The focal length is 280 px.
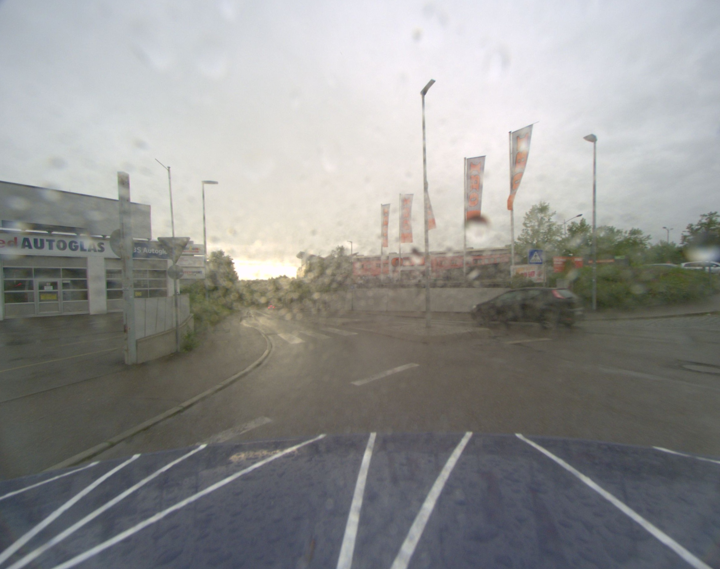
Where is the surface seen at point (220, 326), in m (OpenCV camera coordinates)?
(-9.99, 3.04, 20.86)

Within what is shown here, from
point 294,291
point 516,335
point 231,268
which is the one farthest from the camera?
point 294,291

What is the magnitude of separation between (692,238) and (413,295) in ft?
192

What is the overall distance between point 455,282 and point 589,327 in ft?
39.1

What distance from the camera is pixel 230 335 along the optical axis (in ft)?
46.8

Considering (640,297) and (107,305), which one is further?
(107,305)

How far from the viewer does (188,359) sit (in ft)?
26.0

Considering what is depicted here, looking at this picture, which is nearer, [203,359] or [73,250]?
[203,359]

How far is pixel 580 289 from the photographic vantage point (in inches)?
580

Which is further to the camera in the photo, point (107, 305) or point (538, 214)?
point (538, 214)

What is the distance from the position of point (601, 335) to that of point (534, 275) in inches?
272

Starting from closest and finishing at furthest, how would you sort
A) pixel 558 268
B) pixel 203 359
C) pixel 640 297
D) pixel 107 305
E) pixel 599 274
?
pixel 203 359, pixel 640 297, pixel 599 274, pixel 558 268, pixel 107 305

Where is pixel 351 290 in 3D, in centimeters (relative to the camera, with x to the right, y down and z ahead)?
(-86, 71, 3315)

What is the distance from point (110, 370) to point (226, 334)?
888cm

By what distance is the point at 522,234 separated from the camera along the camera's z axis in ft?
114

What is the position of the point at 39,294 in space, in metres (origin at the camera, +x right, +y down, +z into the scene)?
(-17.81, 0.58, 16.75)

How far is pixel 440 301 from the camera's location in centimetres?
2025

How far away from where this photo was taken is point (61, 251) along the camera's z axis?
1711 centimetres

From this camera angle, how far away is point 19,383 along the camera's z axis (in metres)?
5.48

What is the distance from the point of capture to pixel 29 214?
26311 mm

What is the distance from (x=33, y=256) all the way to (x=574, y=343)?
25.5 metres

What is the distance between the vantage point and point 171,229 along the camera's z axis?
14.0m

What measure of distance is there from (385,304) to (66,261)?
72.6 feet
